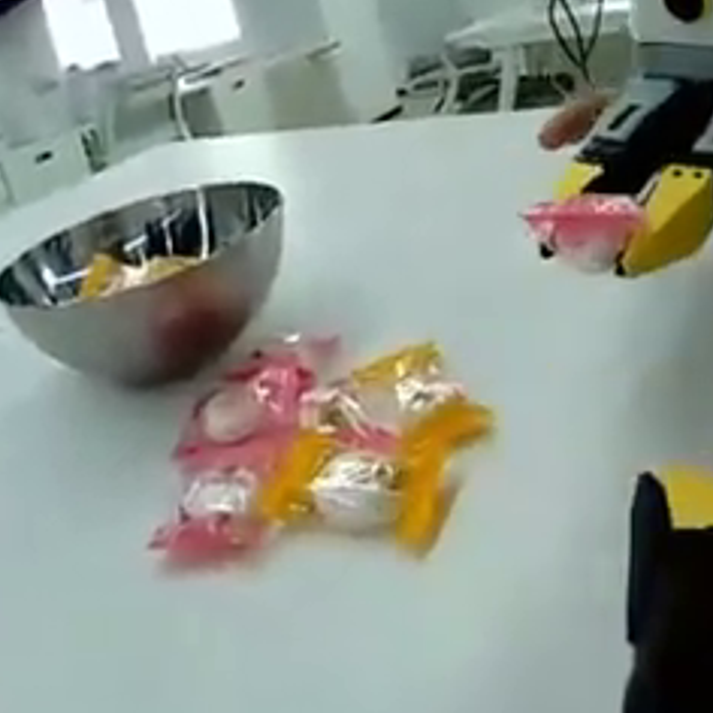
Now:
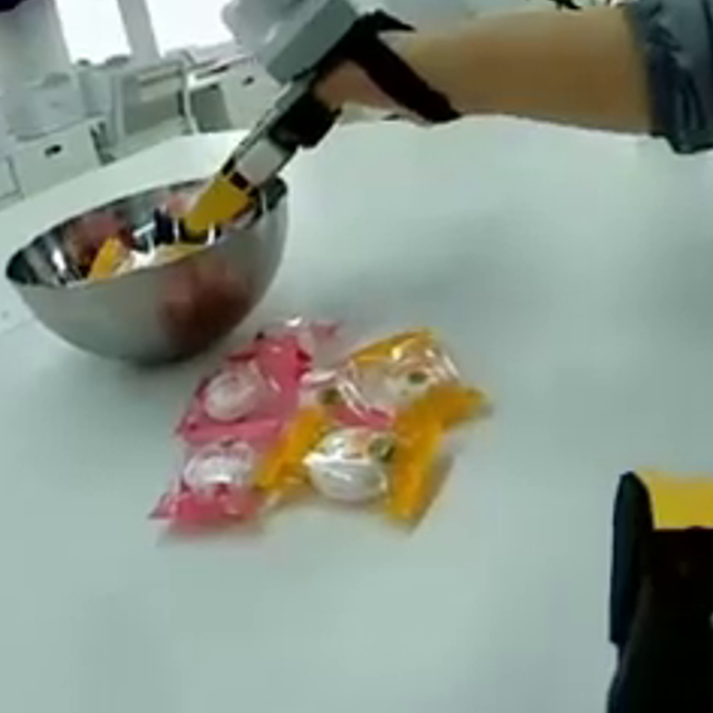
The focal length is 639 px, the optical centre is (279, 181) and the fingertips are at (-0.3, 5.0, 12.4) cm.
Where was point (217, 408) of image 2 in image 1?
[215, 430]
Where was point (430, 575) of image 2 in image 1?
[441, 603]
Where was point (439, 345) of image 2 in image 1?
[443, 360]
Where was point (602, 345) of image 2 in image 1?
[613, 356]
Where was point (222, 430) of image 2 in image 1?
[221, 453]
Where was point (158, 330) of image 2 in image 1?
[150, 349]
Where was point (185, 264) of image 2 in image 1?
[178, 280]
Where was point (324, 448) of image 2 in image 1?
[329, 473]
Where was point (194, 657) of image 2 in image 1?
[199, 694]
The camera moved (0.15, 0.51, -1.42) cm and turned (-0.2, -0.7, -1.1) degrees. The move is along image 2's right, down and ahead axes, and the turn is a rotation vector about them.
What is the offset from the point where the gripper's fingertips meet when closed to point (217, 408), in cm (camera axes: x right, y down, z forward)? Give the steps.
In image 1: (215, 430)
Lens distortion: too large to triangulate
Estimated depth ~ 32.1 cm
Right of the camera ~ -3.3 cm
Down from the camera ~ 12.0 cm
From the fingertips = (right, down, depth) - fingertips = (-3.3, 12.0, 32.1) - (-0.3, 5.0, 12.4) = (-3.0, 7.0, 19.7) cm
Between the fingers? no
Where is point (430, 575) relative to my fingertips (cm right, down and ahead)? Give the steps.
In image 1: (441, 603)
Lens distortion: too large to triangulate
Estimated depth ~ 19.8 cm
Right of the camera ~ 5.6 cm
Down from the camera ~ 14.5 cm
From the fingertips = (right, down, depth) - fingertips = (5.6, 14.5, 19.8) - (-0.3, 5.0, 12.4) = (5.9, 9.5, 7.4) cm
Between the fingers? no
